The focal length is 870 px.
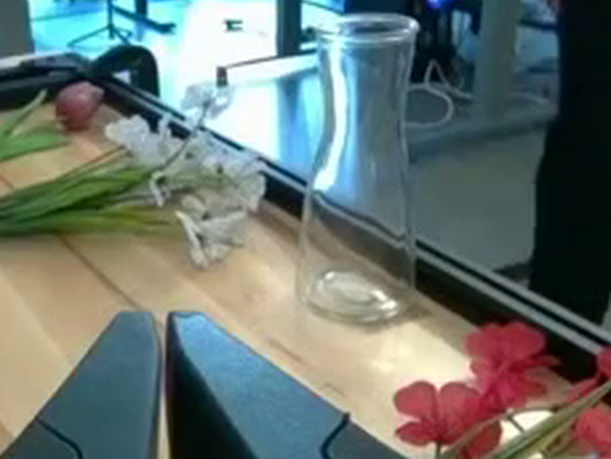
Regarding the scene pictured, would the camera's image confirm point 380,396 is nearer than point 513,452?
No

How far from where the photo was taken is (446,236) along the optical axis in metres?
2.44

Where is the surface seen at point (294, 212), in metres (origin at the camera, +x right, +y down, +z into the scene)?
(-0.009, -0.011, 0.558)

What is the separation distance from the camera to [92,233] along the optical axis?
525 millimetres

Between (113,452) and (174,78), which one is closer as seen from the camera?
(113,452)

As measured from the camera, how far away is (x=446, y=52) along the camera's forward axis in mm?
3625

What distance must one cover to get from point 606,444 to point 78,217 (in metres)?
0.32

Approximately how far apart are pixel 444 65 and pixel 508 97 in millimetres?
528

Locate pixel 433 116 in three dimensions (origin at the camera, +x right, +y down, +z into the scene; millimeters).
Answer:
(423, -399, 3221)

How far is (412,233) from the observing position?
1.524 feet

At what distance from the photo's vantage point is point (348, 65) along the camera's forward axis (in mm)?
404

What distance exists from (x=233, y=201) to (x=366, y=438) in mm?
449

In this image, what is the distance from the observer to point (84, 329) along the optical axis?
0.43 metres

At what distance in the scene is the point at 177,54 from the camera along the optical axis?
12.808 feet

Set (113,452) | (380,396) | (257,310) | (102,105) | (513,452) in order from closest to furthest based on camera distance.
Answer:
1. (113,452)
2. (513,452)
3. (380,396)
4. (257,310)
5. (102,105)

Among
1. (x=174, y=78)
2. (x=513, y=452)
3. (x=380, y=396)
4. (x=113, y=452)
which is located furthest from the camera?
(x=174, y=78)

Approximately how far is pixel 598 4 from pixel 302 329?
116.2 cm

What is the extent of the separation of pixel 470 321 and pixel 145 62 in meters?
0.46

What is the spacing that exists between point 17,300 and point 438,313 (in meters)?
0.22

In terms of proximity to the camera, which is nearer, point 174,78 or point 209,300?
point 209,300

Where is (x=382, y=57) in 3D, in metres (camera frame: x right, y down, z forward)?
(0.032, -0.076, 0.401)

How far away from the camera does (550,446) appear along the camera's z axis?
0.33 m

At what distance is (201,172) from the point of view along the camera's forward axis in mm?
514
